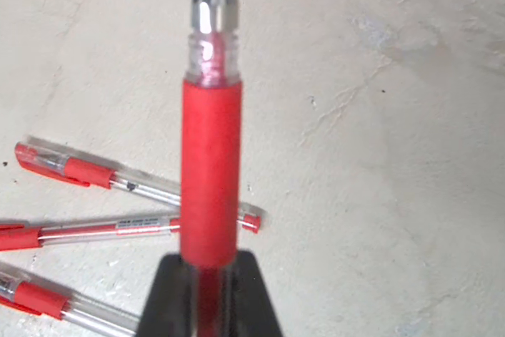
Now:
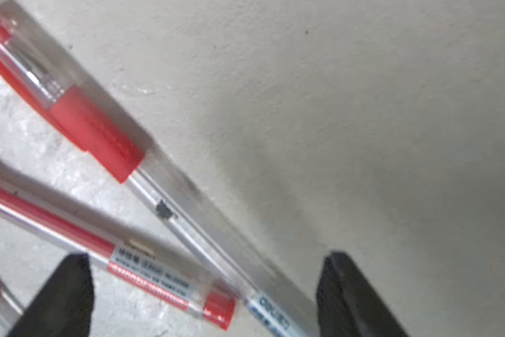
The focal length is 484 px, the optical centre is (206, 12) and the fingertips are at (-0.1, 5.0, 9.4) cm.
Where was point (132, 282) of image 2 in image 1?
[131, 234]
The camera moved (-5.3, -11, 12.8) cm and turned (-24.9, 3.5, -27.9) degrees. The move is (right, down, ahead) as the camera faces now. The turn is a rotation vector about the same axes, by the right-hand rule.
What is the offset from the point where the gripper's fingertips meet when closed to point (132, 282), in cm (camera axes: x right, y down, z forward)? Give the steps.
In image 1: (131, 234)
Lens distortion: small
With the camera's turn undone = (131, 234) rotated by (24.9, -3.5, 27.9) degrees = (67, -44)
Disparity in y = -44 - 282 = -326 px
Pixels from centre = -44 - 12 = -56 px
Depth = (focal length * move down - pixels from centre * move ahead) / disparity = (484 * (-11) - (-56) * 12.8) / (-326) = (-5324 - (-716.8)) / (-326) = -4607.2 / (-326) = 14.1 cm
Right of the camera: about -2.2 cm
Down from the camera: about 7.4 cm
Offset = (right, down, depth) - fingertips = (-2.2, 7.4, 14.1) - (-0.1, 5.0, 9.4) = (-2.1, 2.4, 4.7) cm
Would closing now pinch that exact spot? no
